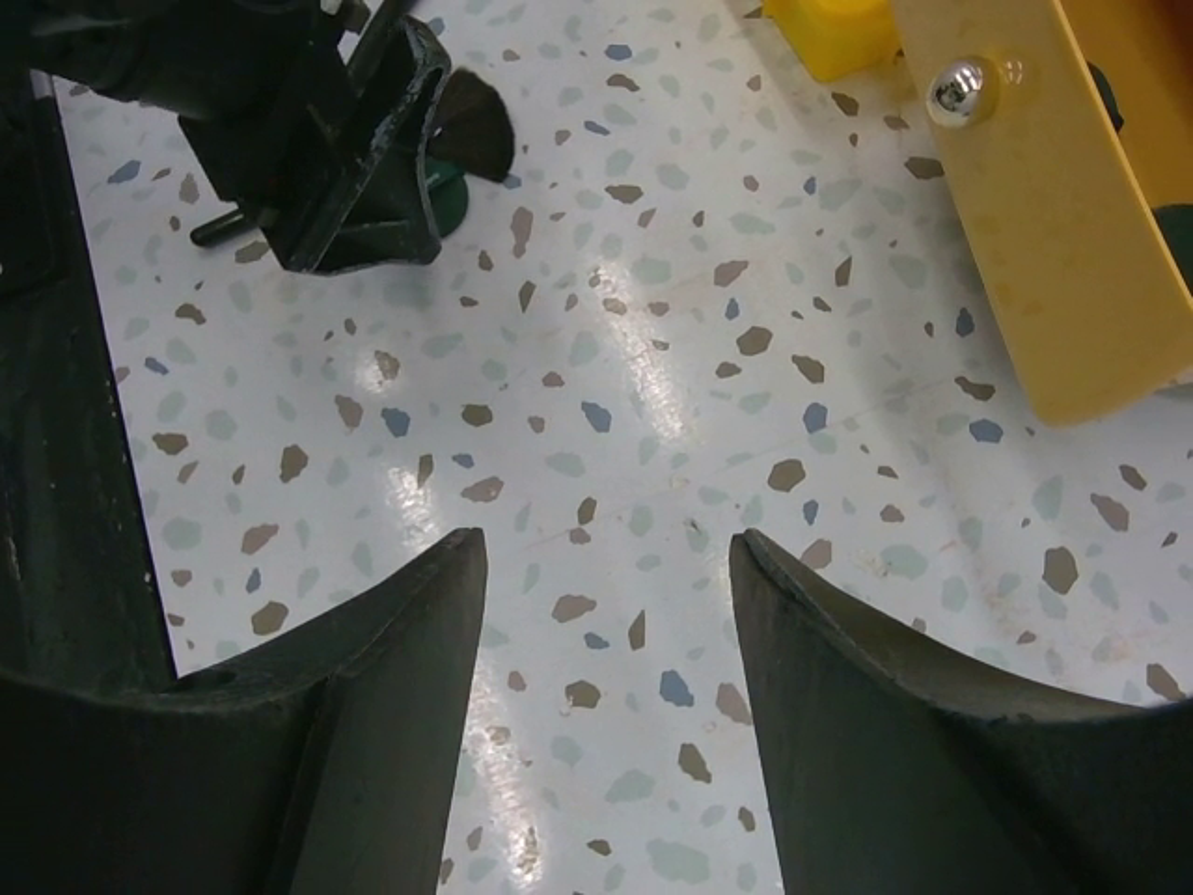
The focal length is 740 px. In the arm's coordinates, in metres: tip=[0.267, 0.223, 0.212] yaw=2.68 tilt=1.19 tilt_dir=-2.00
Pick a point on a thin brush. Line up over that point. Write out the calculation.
Thin brush: pixel (474, 129)
Spot straight below the gripper: (636, 628)
Error right in the picture ≈ -0.088 m
Error up in the picture ≈ 0.269 m
Picture right, in the arm's axes = (cos(yaw), sin(yaw)) = (cos(2.68), sin(2.68)) = (-0.895, 0.445)
Picture up, in the arm's axes = (-sin(yaw), cos(yaw)) = (-0.445, -0.895)
Move = error right × picture right + error up × picture up = -0.088 × (-0.895, 0.445) + 0.269 × (-0.445, -0.895) = (-0.041, -0.280) m
Target = tip + move = (0.267, 0.223) + (-0.041, -0.280) = (0.226, -0.057) m
Length of the move = √((-0.041)² + (-0.280)²) = 0.283 m
Already lined up (within 0.02 m)? 0.283 ≥ 0.02, so no
